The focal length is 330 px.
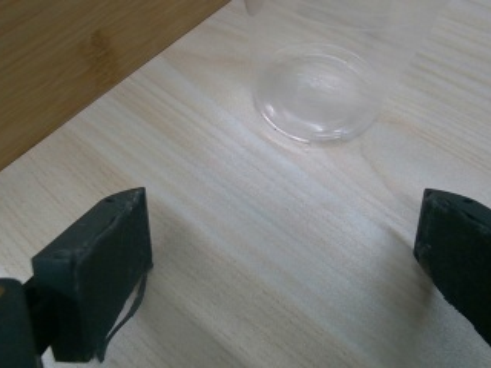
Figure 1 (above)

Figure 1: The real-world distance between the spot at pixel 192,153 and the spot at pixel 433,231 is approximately 8 centimeters.
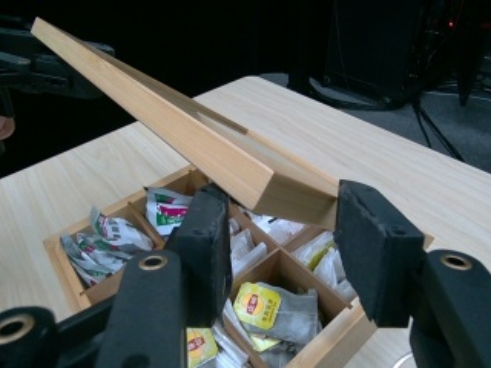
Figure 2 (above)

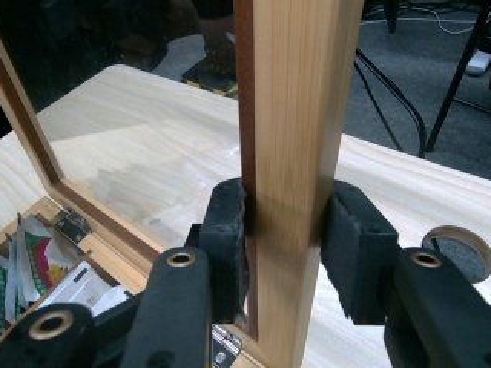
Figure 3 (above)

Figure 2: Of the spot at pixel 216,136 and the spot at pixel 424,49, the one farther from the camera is the spot at pixel 424,49.
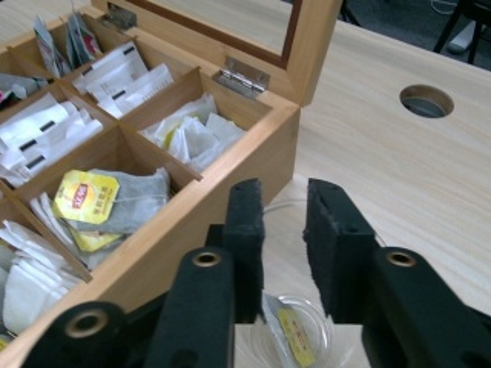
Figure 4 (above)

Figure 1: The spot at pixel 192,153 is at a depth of 12 centimeters.
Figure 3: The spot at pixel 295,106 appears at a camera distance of 7 centimeters.
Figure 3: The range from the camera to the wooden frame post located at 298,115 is 7 centimeters.
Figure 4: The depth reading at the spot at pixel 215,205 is 19 centimeters.
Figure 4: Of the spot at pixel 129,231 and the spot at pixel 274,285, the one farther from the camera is the spot at pixel 274,285.
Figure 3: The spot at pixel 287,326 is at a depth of 12 centimeters.
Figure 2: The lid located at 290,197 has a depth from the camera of 9 centimeters.
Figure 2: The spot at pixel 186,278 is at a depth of 7 centimeters.
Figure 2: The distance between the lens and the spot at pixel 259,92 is 64 centimeters.
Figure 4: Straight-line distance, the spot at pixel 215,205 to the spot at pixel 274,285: 7 centimeters.
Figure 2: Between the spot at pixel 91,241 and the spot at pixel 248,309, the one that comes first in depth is the spot at pixel 248,309.
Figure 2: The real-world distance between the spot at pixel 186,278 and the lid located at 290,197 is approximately 3 centimeters.
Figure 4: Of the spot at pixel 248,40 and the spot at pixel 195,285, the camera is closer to the spot at pixel 195,285.
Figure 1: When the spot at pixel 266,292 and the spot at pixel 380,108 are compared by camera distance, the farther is the spot at pixel 380,108.
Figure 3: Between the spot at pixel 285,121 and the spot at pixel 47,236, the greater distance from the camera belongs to the spot at pixel 47,236.
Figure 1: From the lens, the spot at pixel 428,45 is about 15 centimeters away.
